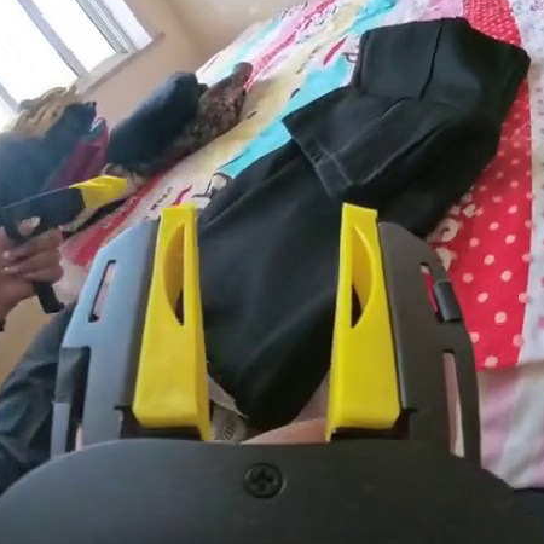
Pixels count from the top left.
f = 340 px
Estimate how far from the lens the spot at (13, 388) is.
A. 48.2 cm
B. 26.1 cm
A.
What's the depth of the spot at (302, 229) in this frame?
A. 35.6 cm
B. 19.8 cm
A.
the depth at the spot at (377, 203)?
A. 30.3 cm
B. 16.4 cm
A.
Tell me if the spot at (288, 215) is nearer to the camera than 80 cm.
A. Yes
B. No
A.
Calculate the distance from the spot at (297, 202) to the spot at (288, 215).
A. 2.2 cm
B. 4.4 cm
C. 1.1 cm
A.
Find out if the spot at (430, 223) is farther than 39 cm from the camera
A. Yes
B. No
B.
